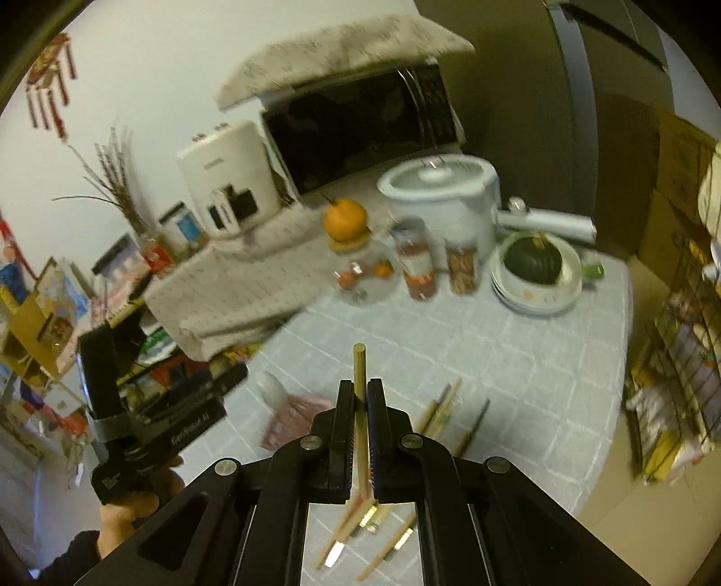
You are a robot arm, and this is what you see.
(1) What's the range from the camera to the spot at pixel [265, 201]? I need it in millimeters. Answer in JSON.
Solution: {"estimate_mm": 652}
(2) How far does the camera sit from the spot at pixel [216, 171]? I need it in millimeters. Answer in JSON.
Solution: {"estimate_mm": 545}
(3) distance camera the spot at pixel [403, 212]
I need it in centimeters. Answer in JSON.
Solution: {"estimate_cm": 47.1}
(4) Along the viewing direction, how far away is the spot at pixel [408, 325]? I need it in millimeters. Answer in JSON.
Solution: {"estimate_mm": 483}
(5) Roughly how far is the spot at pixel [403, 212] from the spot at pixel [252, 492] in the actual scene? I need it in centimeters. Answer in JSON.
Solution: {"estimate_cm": 48.3}
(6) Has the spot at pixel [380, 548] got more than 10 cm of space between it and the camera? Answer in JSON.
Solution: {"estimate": true}
